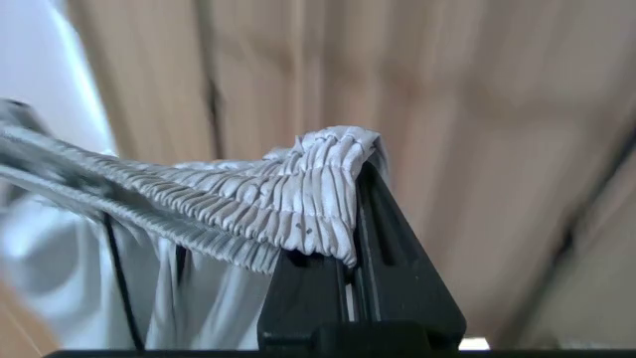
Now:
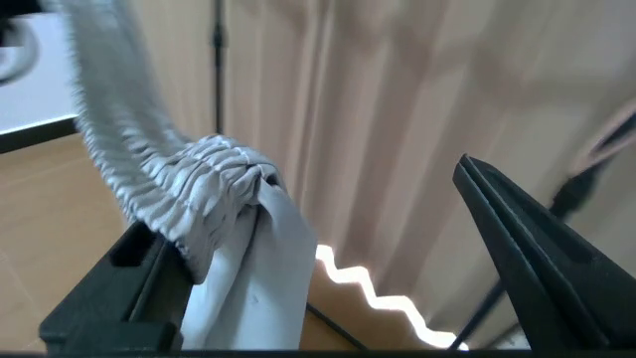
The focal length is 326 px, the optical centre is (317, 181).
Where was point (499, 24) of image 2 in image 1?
[483, 53]
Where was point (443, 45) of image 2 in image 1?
[431, 77]
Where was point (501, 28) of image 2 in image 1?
[485, 57]
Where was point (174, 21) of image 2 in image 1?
[164, 75]
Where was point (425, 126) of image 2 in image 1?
[425, 154]
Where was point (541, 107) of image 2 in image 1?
[535, 127]
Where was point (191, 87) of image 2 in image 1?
[187, 135]
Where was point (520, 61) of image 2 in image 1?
[508, 85]
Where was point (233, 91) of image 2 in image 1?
[230, 138]
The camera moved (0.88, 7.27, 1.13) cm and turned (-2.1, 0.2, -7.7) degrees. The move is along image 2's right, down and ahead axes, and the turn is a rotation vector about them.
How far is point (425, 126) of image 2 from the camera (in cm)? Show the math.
In image 1: (425, 154)
Lens distortion: small
Corrected for the turn = (425, 154) rotated by (2.1, -0.2, 7.7) degrees = (428, 157)
Disparity in y = 157 - 126 = 31 px
Pixels from centre = 157 - 181 = -24 px
Depth = (focal length * move down - pixels from centre * move ahead) / disparity = (326 * 7.27 - (-24) * 1.13) / 31 = (2370.02 - (-27.12)) / 31 = 2397.14 / 31 = 77.3 cm
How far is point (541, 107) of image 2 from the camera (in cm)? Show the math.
In image 1: (535, 127)
Lens distortion: small
Corrected for the turn = (535, 127) rotated by (2.1, -0.2, 7.7) degrees = (541, 145)
Disparity in y = 145 - 107 = 38 px
Pixels from centre = 145 - 181 = -36 px
Depth = (focal length * move down - pixels from centre * move ahead) / disparity = (326 * 7.27 - (-36) * 1.13) / 38 = (2370.02 - (-40.68)) / 38 = 2410.7 / 38 = 63.4 cm
